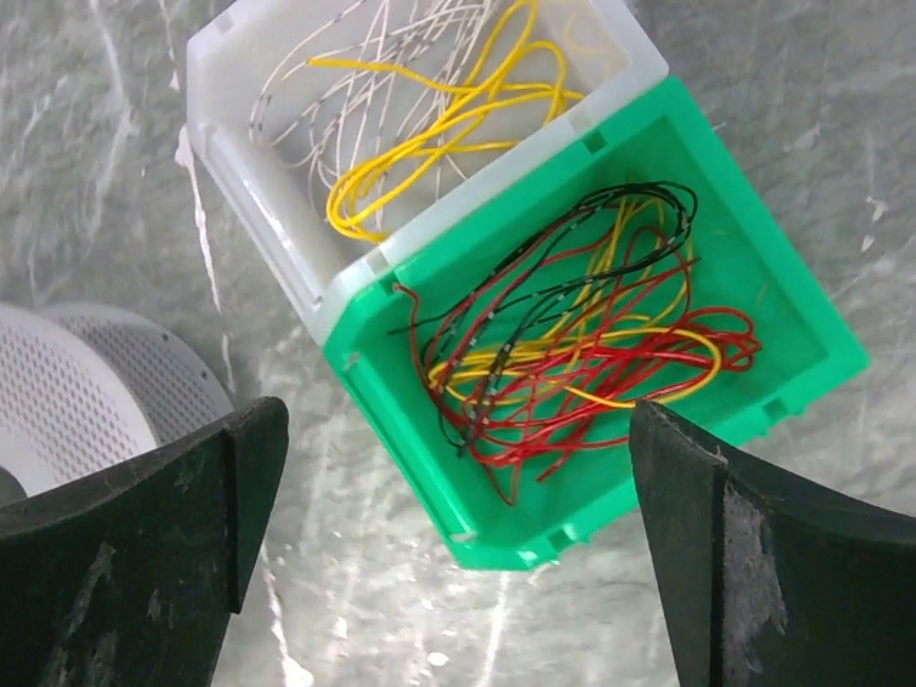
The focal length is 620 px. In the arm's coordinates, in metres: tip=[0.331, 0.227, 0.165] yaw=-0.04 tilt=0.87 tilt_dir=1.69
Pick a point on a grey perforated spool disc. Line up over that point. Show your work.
Grey perforated spool disc: pixel (172, 382)
Going straight down, the gripper lands at: (522, 376)
Error right in the picture ≈ -0.193 m
Error up in the picture ≈ -0.008 m
Picture right, in the arm's axes = (cos(yaw), sin(yaw)) = (cos(-0.04), sin(-0.04)) = (0.999, -0.040)
Picture up, in the arm's axes = (-sin(yaw), cos(yaw)) = (0.040, 0.999)
Move = error right × picture right + error up × picture up = -0.193 × (0.999, -0.040) + (-0.008) × (0.040, 0.999) = (-0.193, 0.000) m
Goal = tip + move = (0.331, 0.227) + (-0.193, 0.000) = (0.138, 0.227) m
Distance to move = √((-0.193)² + 0.000²) = 0.193 m
Already lined up (within 0.02 m)? 0.193 ≥ 0.02, so no
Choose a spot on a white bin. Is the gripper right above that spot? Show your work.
White bin: pixel (302, 235)
Going straight down, the gripper lands at: (522, 376)
Error right in the picture ≈ -0.102 m
Error up in the picture ≈ 0.065 m
Picture right, in the arm's axes = (cos(yaw), sin(yaw)) = (cos(-0.04), sin(-0.04)) = (0.999, -0.040)
Picture up, in the arm's axes = (-sin(yaw), cos(yaw)) = (0.040, 0.999)
Move = error right × picture right + error up × picture up = -0.102 × (0.999, -0.040) + 0.065 × (0.040, 0.999) = (-0.099, 0.069) m
Goal = tip + move = (0.331, 0.227) + (-0.099, 0.069) = (0.232, 0.296) m
Distance to move = √((-0.099)² + 0.069²) = 0.121 m
Lined up (within 0.02 m)? 0.121 ≥ 0.02, so no
